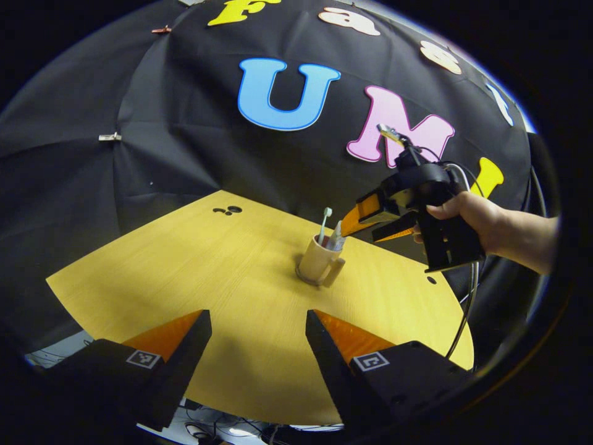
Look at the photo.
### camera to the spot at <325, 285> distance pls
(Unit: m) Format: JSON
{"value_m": 0.430}

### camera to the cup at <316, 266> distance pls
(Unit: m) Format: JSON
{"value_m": 0.423}

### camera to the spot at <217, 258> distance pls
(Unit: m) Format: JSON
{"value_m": 0.399}

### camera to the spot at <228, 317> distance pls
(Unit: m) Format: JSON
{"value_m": 0.273}

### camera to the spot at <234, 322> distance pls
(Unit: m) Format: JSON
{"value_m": 0.269}

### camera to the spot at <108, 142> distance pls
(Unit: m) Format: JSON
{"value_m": 0.420}

